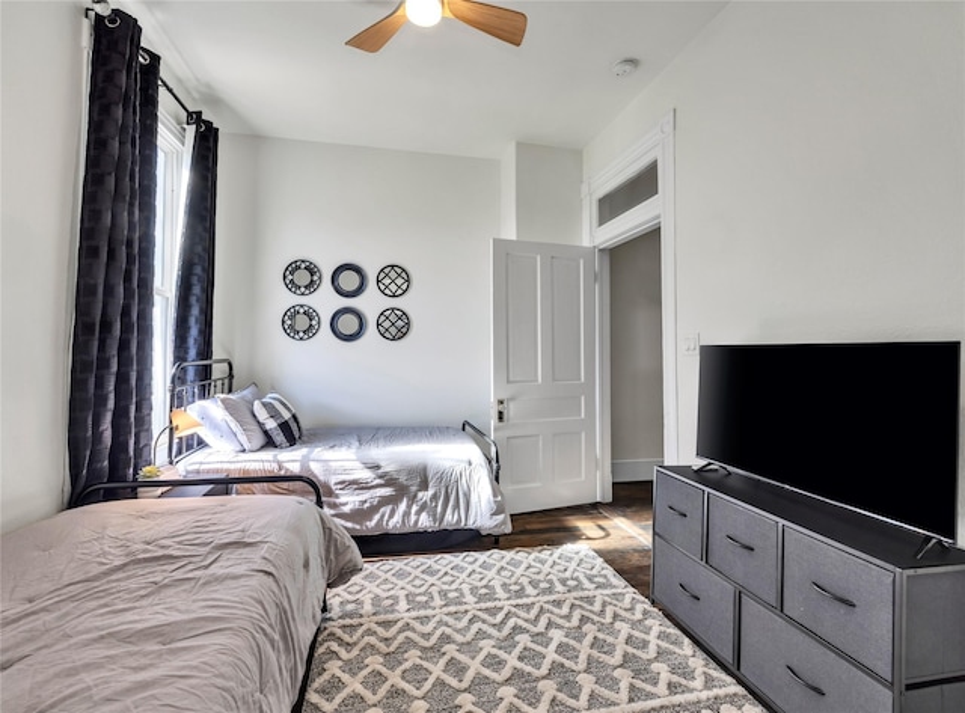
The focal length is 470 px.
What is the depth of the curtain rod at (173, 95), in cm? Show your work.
Opposite edges: (158, 78), (189, 113)
True size ≈ 27.6 cm
Apparent size = √((189 - 158)² + (113 - 78)²) = 47 px
Distance = focal length · true size / apparent size = 470 · 27.6 / 47 = 276.0 cm
